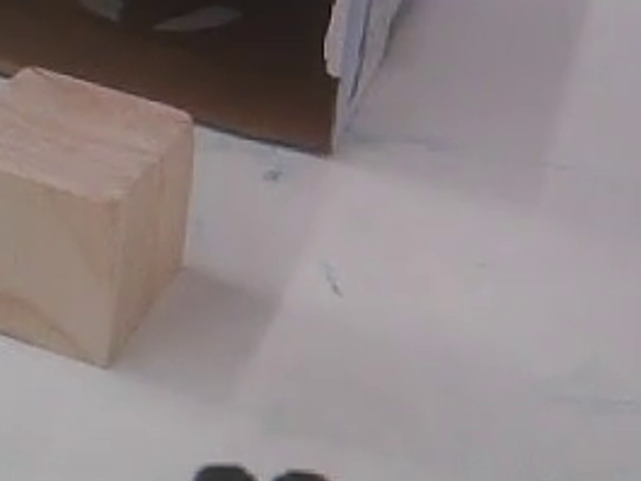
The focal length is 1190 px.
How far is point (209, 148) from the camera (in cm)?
46.6
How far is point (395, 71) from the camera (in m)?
0.538
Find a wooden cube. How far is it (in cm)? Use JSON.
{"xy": [59, 187], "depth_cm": 32.9}
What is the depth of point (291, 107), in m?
0.490
